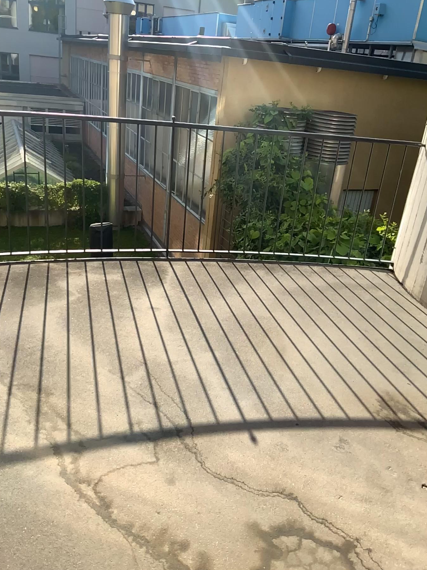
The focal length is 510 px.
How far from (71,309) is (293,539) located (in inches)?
73.9

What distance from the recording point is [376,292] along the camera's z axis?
3746 mm

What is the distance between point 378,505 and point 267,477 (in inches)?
16.7

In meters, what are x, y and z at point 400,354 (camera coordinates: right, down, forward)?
(1.10, 0.41, 2.97)

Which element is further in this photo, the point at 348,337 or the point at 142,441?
the point at 348,337

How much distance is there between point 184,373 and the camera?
2.57 metres

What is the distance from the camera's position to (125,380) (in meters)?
2.46

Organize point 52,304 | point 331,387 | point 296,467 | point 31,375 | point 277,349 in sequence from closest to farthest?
point 296,467
point 31,375
point 331,387
point 277,349
point 52,304

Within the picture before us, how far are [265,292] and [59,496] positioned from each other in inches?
82.5

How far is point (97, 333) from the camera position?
2.83 meters

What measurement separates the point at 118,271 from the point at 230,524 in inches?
87.7

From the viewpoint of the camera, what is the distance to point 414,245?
371cm

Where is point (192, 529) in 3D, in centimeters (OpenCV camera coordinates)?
(-7, 83, 174)

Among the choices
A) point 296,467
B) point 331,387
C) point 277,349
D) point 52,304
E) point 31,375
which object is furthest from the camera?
point 52,304

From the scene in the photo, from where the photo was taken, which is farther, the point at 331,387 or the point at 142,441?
the point at 331,387

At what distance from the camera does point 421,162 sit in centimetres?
376

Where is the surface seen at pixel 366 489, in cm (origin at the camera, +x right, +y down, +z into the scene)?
(60, 80, 198)

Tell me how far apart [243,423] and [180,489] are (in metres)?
0.48

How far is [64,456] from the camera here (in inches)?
77.6

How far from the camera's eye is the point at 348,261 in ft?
14.0

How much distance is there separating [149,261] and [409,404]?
84.8 inches

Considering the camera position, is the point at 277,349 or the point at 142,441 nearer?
the point at 142,441

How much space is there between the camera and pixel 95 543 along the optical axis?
64.9 inches
